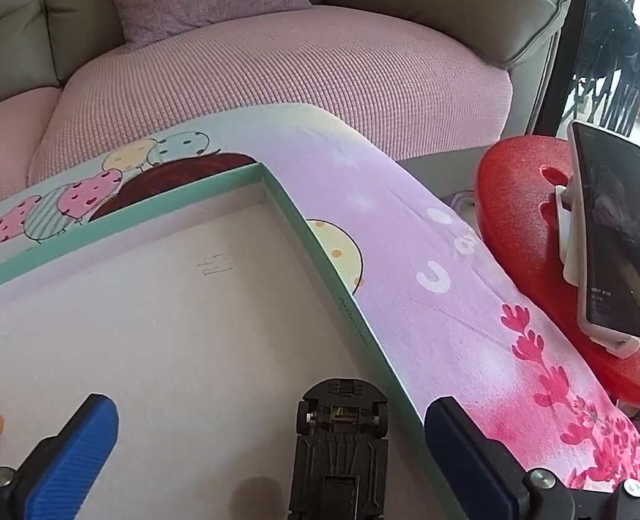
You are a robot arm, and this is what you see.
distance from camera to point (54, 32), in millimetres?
602 mm
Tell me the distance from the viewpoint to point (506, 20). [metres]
0.525 m
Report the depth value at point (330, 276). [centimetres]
17.5 cm
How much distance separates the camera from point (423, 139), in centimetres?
55.7 cm
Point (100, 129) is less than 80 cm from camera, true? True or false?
True
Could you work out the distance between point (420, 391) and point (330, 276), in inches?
2.6 in
